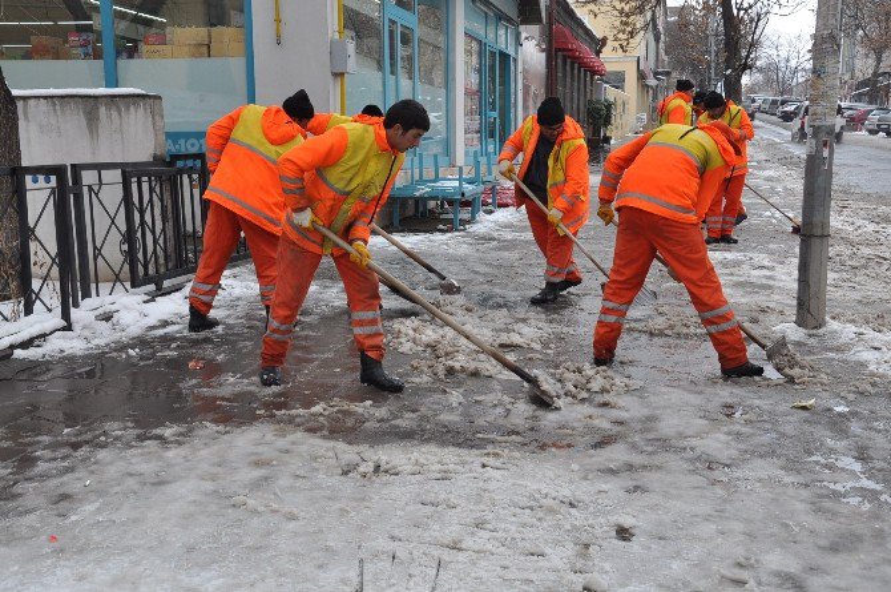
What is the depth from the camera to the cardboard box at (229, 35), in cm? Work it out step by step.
Opposite edges: (210, 34), (244, 34)
Actual size across the view ~ 39.9 cm
Size in the image = 244 - 210 = 34 px
Focal length ~ 940 px
Distance from the camera = focal length * actual size / size in the image = 940 * 39.9 / 34 = 1103.1 cm
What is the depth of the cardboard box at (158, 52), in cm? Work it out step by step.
Opposite edges: (141, 51), (172, 51)
Actual size across the view ~ 35.8 cm
Size in the image = 172 - 141 = 31 px
Distance from the camera = focal length * actual size / size in the image = 940 * 35.8 / 31 = 1085.5 cm
